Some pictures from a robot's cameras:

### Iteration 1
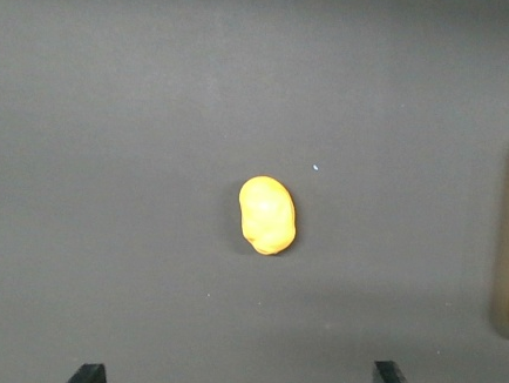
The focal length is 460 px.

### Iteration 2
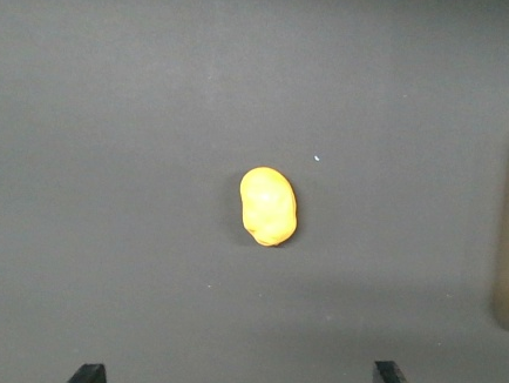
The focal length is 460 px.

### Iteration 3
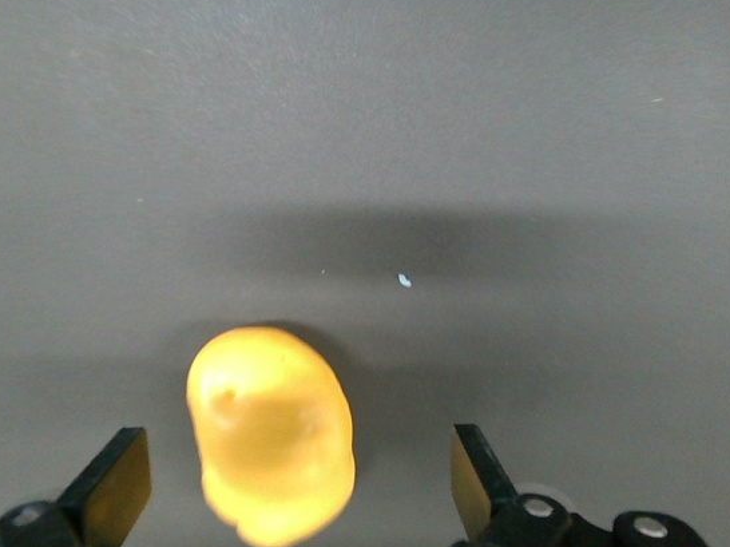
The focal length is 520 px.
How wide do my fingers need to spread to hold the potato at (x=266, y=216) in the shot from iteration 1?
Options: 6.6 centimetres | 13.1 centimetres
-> 6.6 centimetres
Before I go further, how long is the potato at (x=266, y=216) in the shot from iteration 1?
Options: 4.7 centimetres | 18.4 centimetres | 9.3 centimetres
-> 9.3 centimetres
